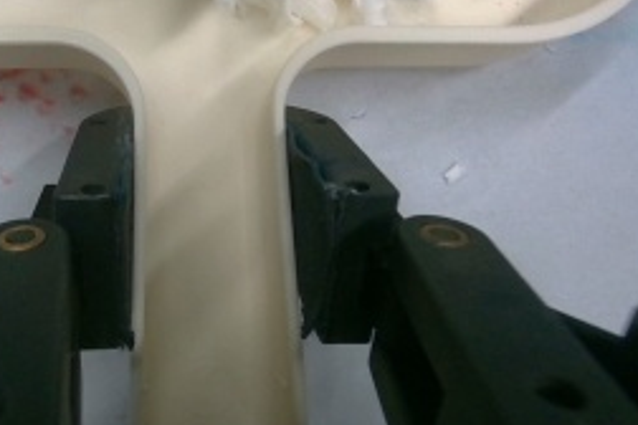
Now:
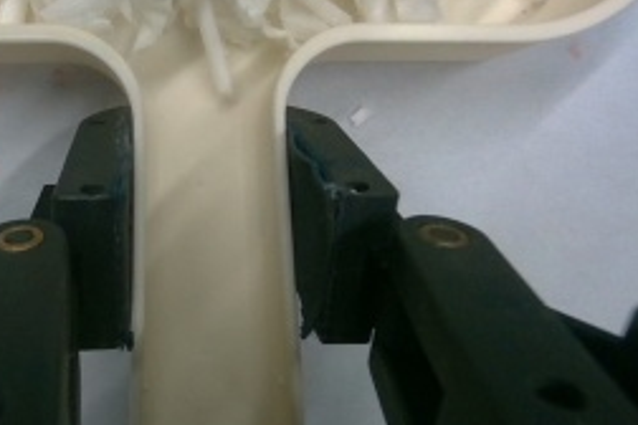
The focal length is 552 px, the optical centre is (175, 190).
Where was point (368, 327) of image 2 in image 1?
on the gripper
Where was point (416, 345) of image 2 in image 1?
on the gripper
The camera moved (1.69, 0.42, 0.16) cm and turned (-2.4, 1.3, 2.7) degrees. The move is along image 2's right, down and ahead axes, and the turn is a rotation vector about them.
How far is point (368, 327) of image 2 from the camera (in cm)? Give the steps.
In image 1: it moves with the camera, so can't triangulate
Depth by eye ≈ 8.1 cm
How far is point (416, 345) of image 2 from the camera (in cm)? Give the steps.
In image 1: it moves with the camera, so can't triangulate
Depth by eye ≈ 6.7 cm
